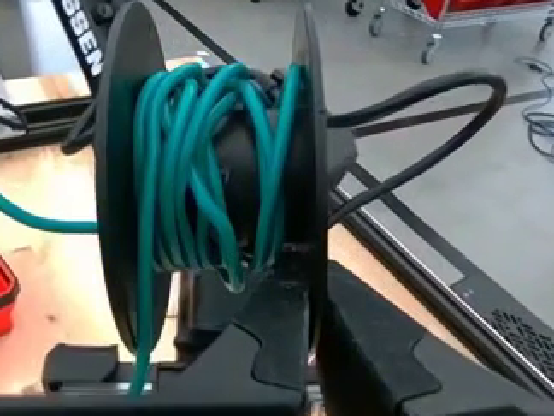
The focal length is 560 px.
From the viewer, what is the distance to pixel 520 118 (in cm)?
265.6

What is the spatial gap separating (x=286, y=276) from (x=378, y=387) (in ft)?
0.104

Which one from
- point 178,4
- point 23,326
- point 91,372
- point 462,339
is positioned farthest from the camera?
point 178,4

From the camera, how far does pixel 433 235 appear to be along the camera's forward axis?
188.0cm

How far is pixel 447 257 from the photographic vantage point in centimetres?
180.1

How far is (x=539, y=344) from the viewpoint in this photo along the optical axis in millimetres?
774

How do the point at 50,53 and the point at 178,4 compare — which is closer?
the point at 50,53

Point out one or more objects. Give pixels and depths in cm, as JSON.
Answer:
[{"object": "spool", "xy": [206, 182], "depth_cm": 11.5}]

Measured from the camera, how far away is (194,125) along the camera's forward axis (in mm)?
113

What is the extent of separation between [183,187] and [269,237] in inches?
0.80

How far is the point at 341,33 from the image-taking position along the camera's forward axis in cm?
323.2

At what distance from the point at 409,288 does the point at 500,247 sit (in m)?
1.443

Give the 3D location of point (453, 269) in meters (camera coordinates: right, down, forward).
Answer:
(0.553, 0.192, 1.763)

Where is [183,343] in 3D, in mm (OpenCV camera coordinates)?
(-48, 70, 287)

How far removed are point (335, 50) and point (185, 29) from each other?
2.735 feet

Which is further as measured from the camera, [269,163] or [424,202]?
[424,202]

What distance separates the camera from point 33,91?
0.748 meters

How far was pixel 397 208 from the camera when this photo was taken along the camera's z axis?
196.6 centimetres
